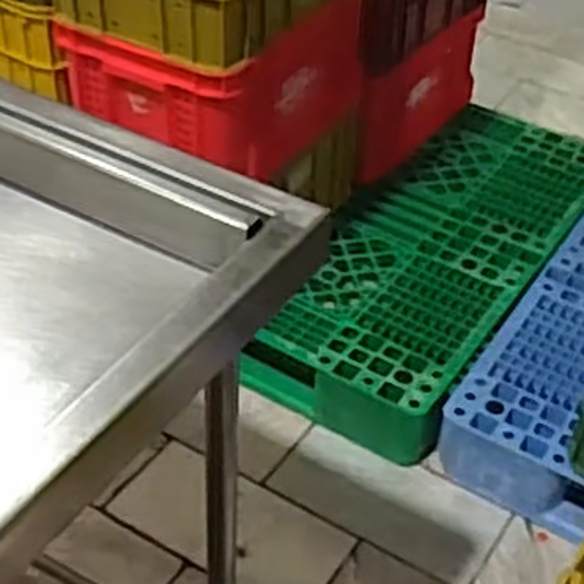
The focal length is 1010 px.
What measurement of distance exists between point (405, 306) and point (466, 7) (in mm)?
753

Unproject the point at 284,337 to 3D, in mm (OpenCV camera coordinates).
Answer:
(-14, 84, 1834)

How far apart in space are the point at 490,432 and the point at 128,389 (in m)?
1.035

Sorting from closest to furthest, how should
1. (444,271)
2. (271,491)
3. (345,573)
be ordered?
1. (345,573)
2. (271,491)
3. (444,271)

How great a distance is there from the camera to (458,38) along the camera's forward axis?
2289 millimetres

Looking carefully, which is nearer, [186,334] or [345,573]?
[186,334]

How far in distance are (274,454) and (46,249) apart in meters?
0.942

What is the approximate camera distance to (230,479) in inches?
45.05

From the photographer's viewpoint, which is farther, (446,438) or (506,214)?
(506,214)

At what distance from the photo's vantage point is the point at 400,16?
6.710 feet

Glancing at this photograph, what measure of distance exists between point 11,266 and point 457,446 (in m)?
0.990

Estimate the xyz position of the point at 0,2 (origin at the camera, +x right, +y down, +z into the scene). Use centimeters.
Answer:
(-50.3, -49.9, 178.5)

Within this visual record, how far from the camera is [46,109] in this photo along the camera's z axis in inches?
44.27

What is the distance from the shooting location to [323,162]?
2005 millimetres

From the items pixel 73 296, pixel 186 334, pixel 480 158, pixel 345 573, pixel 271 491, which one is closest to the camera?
pixel 186 334

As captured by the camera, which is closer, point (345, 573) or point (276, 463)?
point (345, 573)

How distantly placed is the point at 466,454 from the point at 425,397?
120mm

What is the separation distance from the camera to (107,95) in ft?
5.588

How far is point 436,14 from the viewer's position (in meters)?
2.169

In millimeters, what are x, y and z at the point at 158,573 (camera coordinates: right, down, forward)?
(-216, 454, 1599)

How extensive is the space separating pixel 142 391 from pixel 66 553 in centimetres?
89.0

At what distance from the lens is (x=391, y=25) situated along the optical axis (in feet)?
6.688

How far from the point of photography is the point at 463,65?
2359 millimetres
